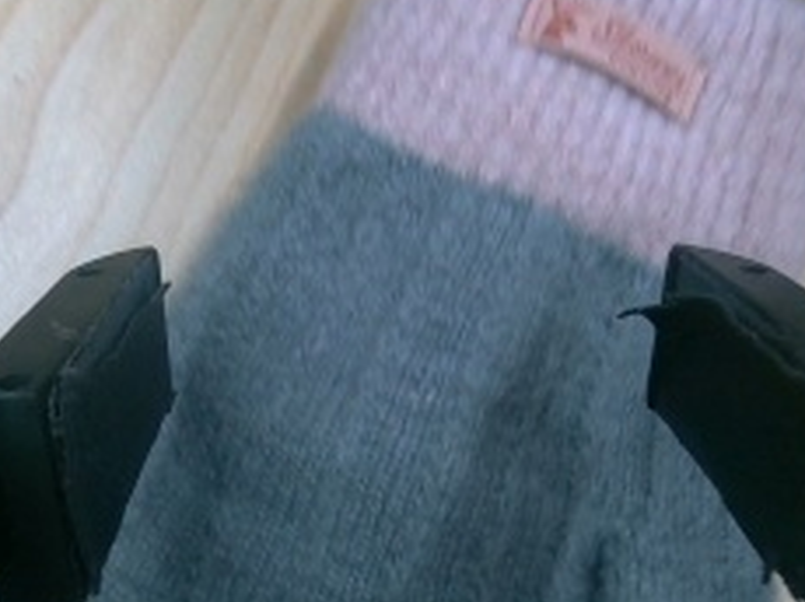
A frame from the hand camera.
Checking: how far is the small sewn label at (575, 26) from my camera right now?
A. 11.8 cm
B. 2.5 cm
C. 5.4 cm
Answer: A.
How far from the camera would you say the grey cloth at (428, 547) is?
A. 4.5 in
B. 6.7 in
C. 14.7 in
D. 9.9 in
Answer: A.
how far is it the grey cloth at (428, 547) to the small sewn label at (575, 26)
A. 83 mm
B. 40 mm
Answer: A.
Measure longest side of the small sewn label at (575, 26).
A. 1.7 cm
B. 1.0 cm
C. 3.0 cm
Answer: C.
